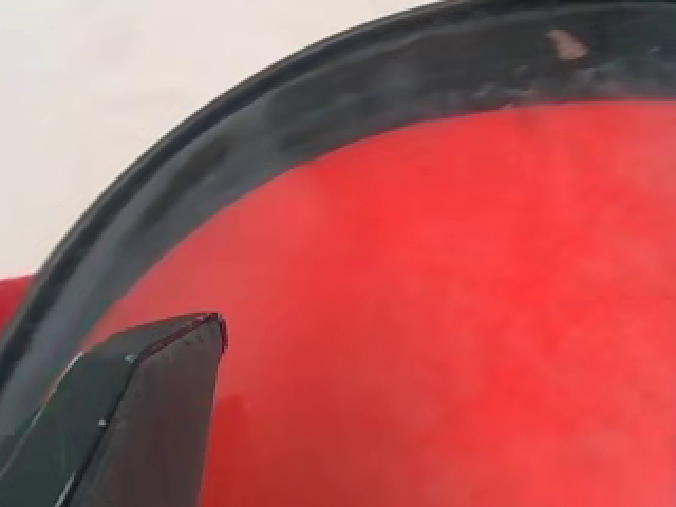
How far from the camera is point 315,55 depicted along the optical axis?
15.8 cm

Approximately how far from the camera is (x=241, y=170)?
149 mm

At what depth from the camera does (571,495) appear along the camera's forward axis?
99mm

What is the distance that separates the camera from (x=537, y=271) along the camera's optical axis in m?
0.124

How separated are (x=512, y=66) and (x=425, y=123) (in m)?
0.021

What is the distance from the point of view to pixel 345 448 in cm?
11.0

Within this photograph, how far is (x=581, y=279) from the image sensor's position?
121 mm

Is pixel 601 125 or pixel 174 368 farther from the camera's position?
pixel 601 125

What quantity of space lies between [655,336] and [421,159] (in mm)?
52

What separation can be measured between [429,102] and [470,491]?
77 millimetres

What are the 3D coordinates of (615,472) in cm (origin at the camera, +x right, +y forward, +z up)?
(3.5, 10.0, -2.7)

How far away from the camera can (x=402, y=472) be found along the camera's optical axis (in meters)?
0.106

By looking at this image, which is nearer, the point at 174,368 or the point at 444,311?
the point at 174,368

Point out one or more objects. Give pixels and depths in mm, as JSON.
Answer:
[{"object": "paddle", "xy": [590, 391], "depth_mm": 108}]

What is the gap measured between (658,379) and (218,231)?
74mm

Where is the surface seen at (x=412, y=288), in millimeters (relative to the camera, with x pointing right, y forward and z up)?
(12, 126, -5)

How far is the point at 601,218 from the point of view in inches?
5.07
